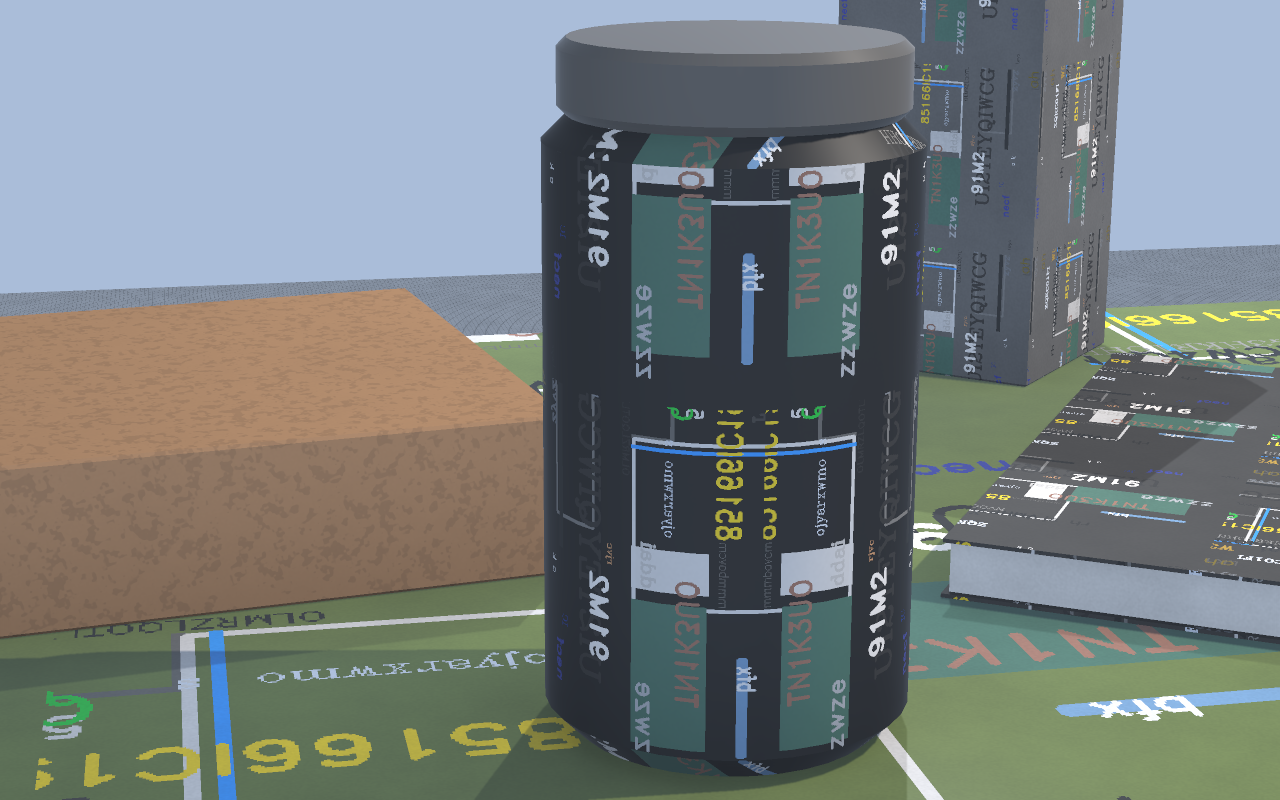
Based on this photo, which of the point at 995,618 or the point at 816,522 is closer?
the point at 816,522

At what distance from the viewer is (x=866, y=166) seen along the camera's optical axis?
0.41 metres

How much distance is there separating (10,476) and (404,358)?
129mm

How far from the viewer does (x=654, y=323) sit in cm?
41.5

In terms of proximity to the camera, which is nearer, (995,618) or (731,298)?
(731,298)

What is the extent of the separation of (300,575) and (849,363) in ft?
0.56

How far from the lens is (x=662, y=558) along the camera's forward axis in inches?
16.77

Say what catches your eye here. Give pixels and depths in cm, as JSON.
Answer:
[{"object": "jar", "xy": [730, 389], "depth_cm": 41.5}]

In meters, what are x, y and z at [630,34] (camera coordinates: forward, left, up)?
(0.438, 0.002, 0.071)

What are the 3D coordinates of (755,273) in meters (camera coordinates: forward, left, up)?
(0.409, -0.021, 0.023)

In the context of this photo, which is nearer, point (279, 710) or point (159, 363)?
point (279, 710)

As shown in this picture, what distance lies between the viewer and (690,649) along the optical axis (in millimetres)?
429

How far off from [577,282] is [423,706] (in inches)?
4.17

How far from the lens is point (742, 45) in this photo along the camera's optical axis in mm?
418

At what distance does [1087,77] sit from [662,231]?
0.37 m

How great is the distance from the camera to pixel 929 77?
73.0 cm

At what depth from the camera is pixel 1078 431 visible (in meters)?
0.63

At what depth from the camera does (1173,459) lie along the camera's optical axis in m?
0.60
